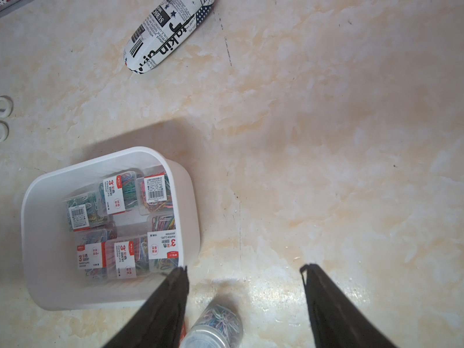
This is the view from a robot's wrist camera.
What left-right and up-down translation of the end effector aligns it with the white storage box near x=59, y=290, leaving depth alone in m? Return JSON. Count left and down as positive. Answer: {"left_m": 0.265, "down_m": 0.178}
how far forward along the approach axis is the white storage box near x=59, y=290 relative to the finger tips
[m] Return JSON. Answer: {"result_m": 0.113}
